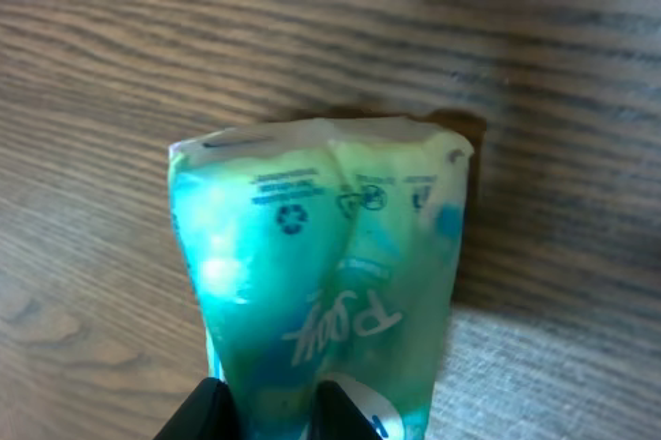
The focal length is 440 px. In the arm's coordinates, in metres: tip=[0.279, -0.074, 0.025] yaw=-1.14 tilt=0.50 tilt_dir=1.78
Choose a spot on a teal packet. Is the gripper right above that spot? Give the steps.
Teal packet: pixel (318, 202)
Where the gripper would land: (265, 402)
Gap right in the picture: about 0.010 m
Gap up in the picture: about 0.046 m
Picture right, in the arm's axes = (cos(yaw), sin(yaw)) = (cos(-1.14), sin(-1.14)) = (0.418, -0.909)
Picture up, in the arm's axes = (-sin(yaw), cos(yaw)) = (0.909, 0.418)
Move = gap right * picture right + gap up * picture up = 0.010 * (0.418, -0.909) + 0.046 * (0.909, 0.418) = (0.046, 0.010) m
New position = tip + move = (0.279, -0.074) + (0.046, 0.010) = (0.325, -0.064) m
Length of the move = sqrt(0.046^2 + 0.010^2) = 0.047 m
Lined up (within 0.02 m)? 0.047 >= 0.02, so no
